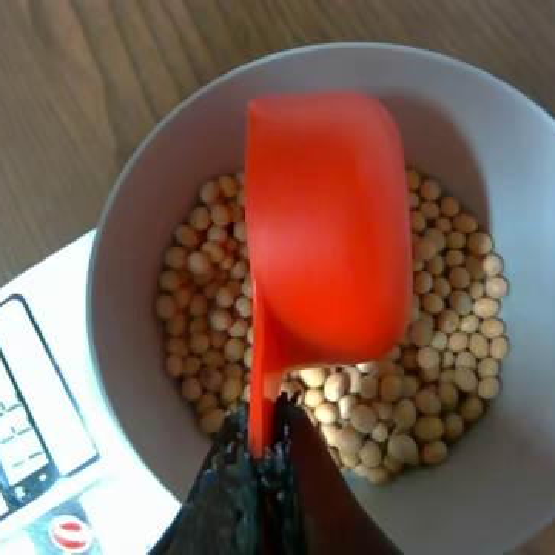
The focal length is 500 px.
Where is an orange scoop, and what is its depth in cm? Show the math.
Pixel: (326, 168)
Endpoints: (251, 275), (410, 272)
Apparent size = sqrt((410 - 251)^2 + (275 - 272)^2) = 159 px
True size ≈ 3.1 cm
Depth = focal length * true size / apparent size = 500 * 3.1 / 159 = 9.7 cm
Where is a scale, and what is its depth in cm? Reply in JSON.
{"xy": [51, 491], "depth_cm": 17.2}
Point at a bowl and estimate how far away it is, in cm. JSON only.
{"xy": [469, 506], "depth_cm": 11.4}
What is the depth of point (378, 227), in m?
0.094
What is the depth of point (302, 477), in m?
0.069
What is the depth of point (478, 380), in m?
0.138
